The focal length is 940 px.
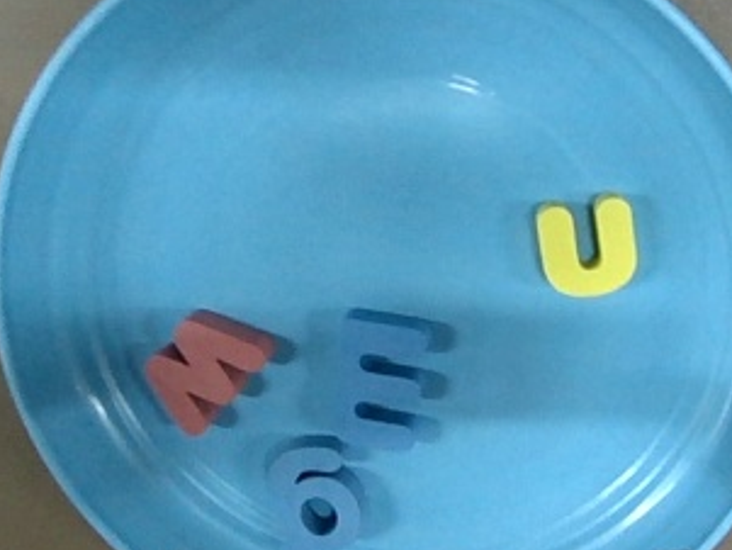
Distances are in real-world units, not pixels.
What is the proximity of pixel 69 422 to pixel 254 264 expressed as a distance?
64mm

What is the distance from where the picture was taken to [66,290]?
251 mm

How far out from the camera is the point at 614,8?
0.20m

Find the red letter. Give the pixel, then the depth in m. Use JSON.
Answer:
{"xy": [210, 368], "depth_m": 0.256}

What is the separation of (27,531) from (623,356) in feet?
0.61

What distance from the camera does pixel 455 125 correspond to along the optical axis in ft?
0.76

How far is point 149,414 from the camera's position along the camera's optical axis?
0.27 meters

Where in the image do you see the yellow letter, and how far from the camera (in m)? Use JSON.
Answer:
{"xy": [587, 278], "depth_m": 0.229}

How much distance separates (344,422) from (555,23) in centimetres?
11.7

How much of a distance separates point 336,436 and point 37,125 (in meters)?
0.11

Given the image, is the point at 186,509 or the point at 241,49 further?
the point at 186,509

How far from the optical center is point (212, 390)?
25.8cm

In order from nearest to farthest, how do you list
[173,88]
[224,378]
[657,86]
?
[657,86]
[173,88]
[224,378]

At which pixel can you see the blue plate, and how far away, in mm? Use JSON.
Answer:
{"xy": [383, 88], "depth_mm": 231}

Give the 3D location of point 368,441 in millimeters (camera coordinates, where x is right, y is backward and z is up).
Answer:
(1, -254, -44)

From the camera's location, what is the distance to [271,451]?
0.27m

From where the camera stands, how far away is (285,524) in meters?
0.27

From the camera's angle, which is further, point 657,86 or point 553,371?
point 553,371

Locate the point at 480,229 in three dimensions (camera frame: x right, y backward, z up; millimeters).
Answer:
(29, -239, 12)

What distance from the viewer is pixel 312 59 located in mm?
231
